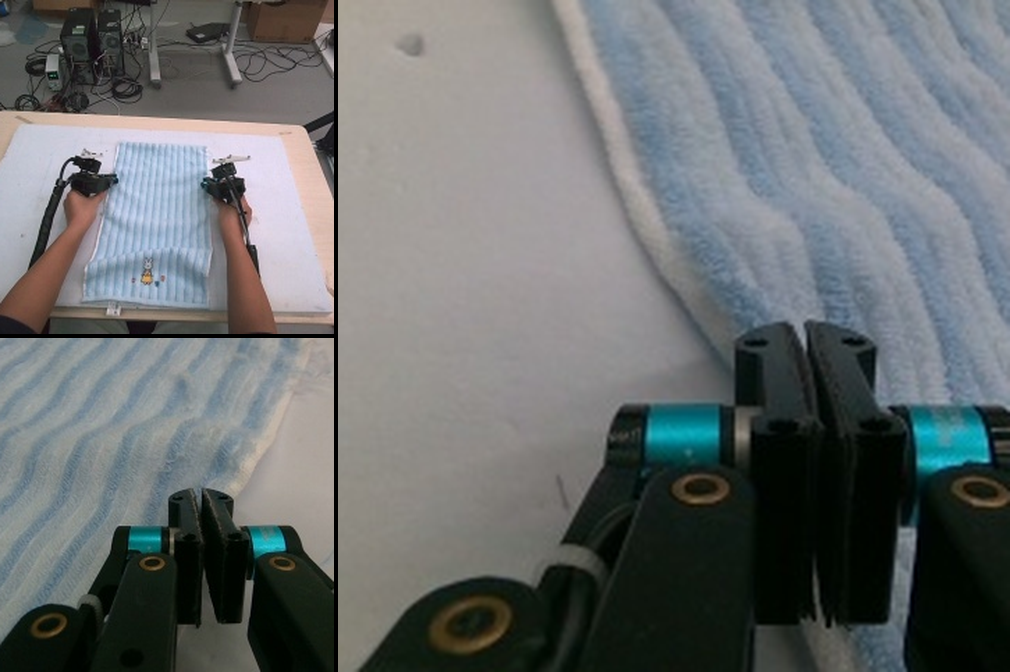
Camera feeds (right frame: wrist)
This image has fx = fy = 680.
> What's the range from the camera to the spot at pixel <579, 239>?
12.6 cm
> Guess how far the spot at pixel <689, 498> is from the lens.
6.9 cm
> Who is nearer to the camera, the spot at pixel <961, 554> or the spot at pixel <598, 176>?
the spot at pixel <961, 554>
> Give me the depth of the spot at pixel <786, 432>.
7.6 cm
> Can you tell how far the spot at pixel <418, 154> is from the camera?
13.2 cm
> need distance the spot at pixel <961, 554> to the spot at pixel <418, 154>
11.6 cm
> Find the distance between the spot at pixel <786, 432> and the spot at pixel <689, 498>.
1.4 cm
